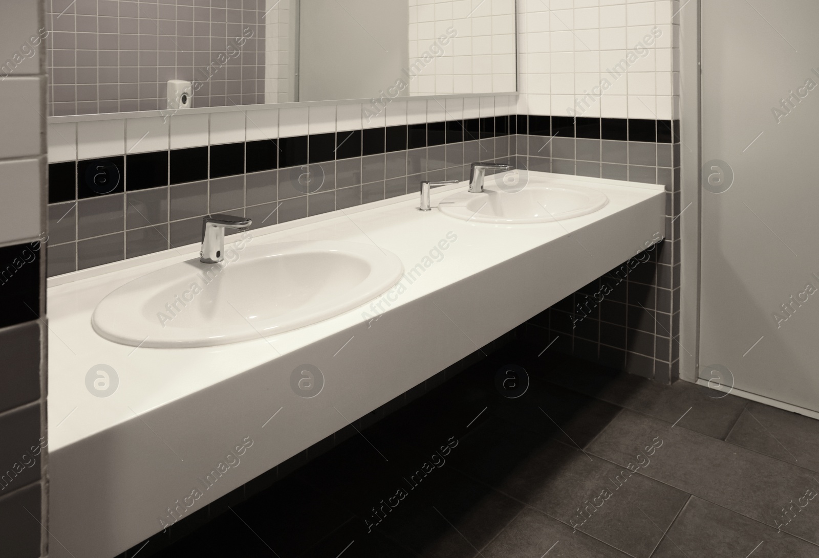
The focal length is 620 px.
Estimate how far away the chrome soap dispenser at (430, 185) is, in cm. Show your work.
Edge pixels: (420, 182), (460, 181)
Physical size ≈ 13.0 cm
Size in the image = √((460 − 420)² + (182 − 181)²) = 40 px
Depth = focal length × physical size ÷ size in the image = 620 × 13.0 ÷ 40 = 201.5 cm
